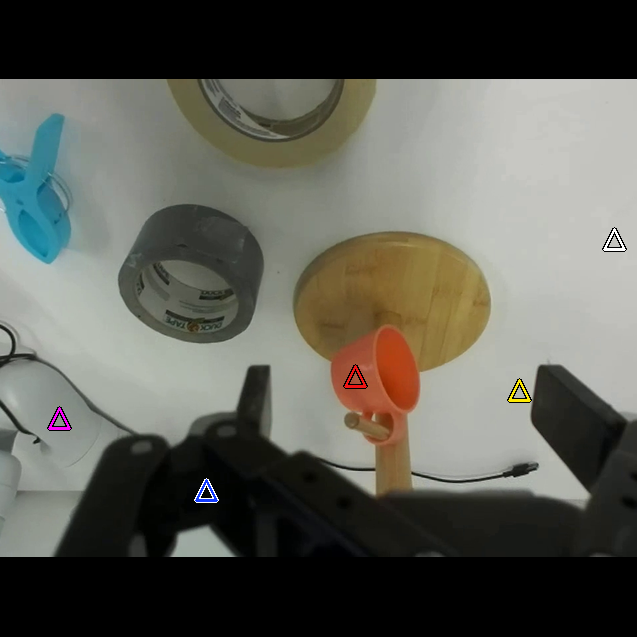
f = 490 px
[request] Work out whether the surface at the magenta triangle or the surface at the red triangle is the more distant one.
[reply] surface at the magenta triangle
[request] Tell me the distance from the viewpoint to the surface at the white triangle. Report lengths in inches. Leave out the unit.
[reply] 14.0
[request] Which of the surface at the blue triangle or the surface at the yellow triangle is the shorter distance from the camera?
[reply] surface at the blue triangle
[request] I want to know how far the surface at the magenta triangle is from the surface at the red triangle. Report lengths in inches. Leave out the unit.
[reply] 14.4
